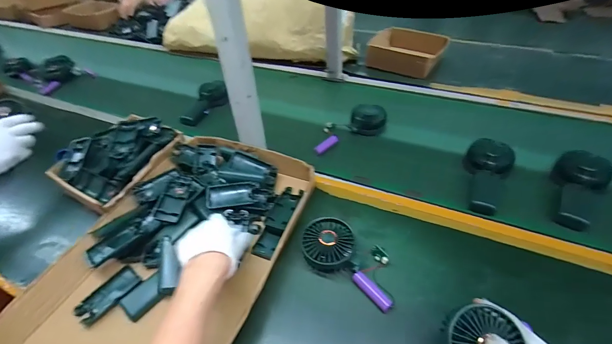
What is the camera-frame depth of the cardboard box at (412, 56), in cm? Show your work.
Edge pixels: (367, 44), (441, 58)
Actual size across the view ≈ 24.2 cm
Apparent size = √((441 - 367)² + (58 - 44)²) = 75 px
Focal length ≈ 310 px
Depth = focal length · actual size / apparent size = 310 · 24.2 / 75 = 100.0 cm
